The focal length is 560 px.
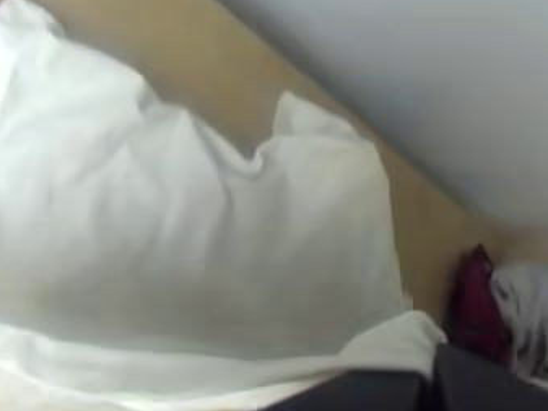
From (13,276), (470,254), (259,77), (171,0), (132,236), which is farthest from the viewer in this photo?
(470,254)

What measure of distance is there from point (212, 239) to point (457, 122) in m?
0.530

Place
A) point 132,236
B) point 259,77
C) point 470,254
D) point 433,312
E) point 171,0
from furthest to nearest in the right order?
1. point 470,254
2. point 433,312
3. point 259,77
4. point 171,0
5. point 132,236

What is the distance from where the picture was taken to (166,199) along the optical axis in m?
0.412

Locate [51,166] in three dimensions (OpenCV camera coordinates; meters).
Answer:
(-0.151, -0.025, 0.356)

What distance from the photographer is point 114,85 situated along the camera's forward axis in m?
0.383

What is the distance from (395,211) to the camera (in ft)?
2.278

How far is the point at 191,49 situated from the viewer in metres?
0.480

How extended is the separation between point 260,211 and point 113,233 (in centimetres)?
13.6

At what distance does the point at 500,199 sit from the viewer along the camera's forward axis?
1.019 meters

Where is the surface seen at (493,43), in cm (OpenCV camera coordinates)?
(27.0, -21.0, 65.1)

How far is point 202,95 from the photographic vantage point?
48.2cm

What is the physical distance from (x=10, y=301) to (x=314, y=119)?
340 mm

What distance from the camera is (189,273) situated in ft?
1.385

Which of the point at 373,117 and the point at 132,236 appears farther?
the point at 373,117

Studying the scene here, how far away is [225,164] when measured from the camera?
0.452 m

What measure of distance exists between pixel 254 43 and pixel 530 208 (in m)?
0.745

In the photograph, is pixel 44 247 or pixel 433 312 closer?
pixel 44 247

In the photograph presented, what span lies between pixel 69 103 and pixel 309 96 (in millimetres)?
306

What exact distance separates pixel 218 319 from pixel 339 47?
42.2cm

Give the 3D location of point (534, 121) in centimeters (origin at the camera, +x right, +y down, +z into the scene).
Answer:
(39.3, -13.3, 78.4)

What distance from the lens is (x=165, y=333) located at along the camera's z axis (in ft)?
1.311

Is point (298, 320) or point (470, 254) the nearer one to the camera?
point (298, 320)
